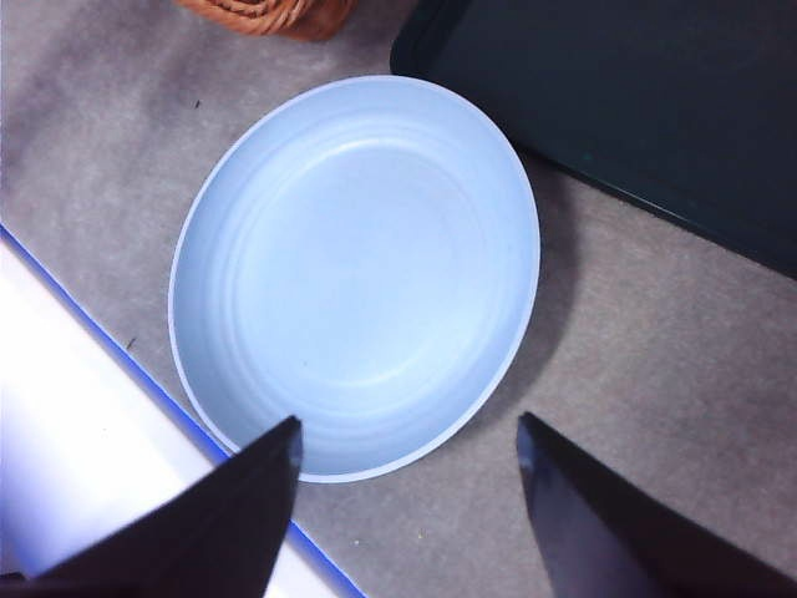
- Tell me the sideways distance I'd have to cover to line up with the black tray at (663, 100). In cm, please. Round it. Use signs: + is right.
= +11
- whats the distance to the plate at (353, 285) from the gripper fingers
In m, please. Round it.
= 0.17
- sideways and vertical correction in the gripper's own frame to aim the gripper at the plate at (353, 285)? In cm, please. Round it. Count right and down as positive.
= (-3, +3)
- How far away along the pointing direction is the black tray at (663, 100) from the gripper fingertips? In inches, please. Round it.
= 6
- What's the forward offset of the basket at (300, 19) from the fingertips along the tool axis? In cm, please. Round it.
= 23
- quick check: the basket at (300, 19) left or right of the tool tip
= left
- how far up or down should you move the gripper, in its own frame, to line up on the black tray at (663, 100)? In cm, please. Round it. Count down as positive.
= -6
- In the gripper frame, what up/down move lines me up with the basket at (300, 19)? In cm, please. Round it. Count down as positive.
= -10
